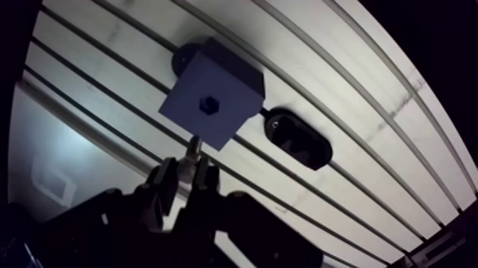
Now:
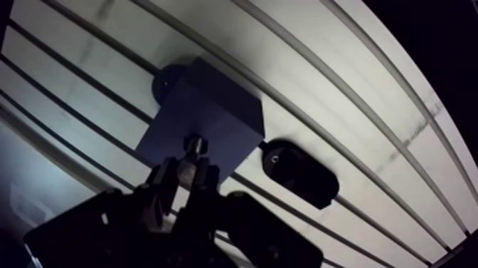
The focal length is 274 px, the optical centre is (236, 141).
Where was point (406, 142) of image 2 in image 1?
[392, 113]
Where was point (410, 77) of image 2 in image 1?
[393, 55]
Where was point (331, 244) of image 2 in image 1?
[328, 210]
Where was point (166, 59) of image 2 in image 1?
[184, 39]
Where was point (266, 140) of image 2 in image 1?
[267, 107]
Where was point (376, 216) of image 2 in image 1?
[369, 184]
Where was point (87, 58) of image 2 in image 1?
[114, 39]
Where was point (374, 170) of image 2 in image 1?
[364, 139]
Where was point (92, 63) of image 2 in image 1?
[119, 42]
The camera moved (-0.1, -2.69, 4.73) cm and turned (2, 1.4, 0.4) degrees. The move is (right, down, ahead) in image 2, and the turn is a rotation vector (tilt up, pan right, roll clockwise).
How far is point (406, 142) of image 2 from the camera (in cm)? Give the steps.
In image 1: (392, 113)
Lens distortion: too large to triangulate
Depth by eye ~ 27.2 cm
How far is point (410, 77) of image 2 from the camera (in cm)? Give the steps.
In image 1: (393, 55)
Lens distortion: too large to triangulate
Depth by eye ~ 23.5 cm
